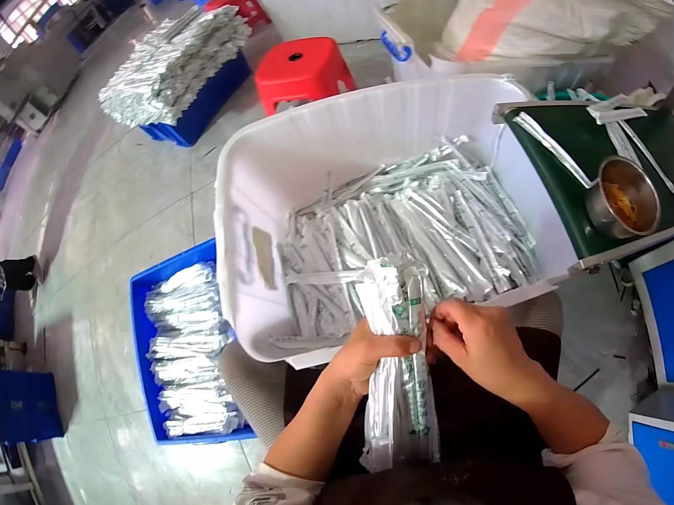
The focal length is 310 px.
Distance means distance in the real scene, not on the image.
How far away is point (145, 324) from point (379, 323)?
0.87m

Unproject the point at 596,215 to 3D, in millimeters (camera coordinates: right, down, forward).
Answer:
(412, -75, 365)

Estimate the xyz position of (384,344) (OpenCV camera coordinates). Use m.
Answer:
(0.042, 0.082, 0.266)

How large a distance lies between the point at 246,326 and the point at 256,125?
40.9 centimetres

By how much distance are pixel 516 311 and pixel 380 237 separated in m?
0.34

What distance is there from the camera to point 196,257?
84.6 centimetres

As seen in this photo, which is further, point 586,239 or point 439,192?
point 439,192

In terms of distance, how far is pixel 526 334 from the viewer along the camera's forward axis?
0.41 meters

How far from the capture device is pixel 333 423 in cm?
29.4

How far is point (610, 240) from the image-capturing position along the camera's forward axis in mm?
356

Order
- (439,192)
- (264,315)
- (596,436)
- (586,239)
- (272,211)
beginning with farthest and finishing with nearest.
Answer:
(272,211) → (439,192) → (264,315) → (586,239) → (596,436)

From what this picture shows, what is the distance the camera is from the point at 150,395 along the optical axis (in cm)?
72.7

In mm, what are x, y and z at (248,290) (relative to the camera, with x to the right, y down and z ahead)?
(-178, 73, 597)

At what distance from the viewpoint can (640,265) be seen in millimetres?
574

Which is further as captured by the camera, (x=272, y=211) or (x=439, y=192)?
(x=272, y=211)

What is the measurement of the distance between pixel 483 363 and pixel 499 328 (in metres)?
0.03

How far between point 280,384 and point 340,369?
22.2cm

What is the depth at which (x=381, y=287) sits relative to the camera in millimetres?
276

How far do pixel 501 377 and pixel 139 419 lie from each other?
1.33m

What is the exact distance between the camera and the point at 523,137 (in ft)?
1.54

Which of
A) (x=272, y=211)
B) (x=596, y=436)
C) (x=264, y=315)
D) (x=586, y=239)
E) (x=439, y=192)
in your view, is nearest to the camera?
(x=596, y=436)

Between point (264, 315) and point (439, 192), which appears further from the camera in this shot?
point (439, 192)

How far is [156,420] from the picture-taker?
70.2cm
